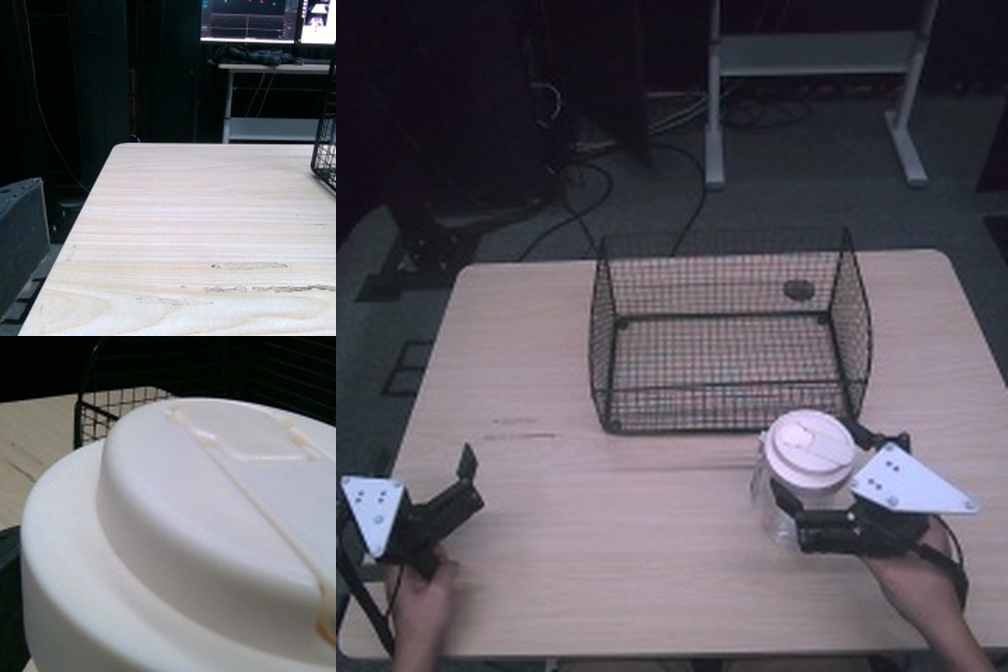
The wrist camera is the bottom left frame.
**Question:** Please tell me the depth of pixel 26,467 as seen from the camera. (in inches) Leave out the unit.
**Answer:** 16.8

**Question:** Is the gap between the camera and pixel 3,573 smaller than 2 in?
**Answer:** no

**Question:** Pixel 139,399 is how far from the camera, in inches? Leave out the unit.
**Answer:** 26.0

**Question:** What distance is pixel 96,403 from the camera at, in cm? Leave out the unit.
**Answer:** 61.9

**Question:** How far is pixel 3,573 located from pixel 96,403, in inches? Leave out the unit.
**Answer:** 22.5

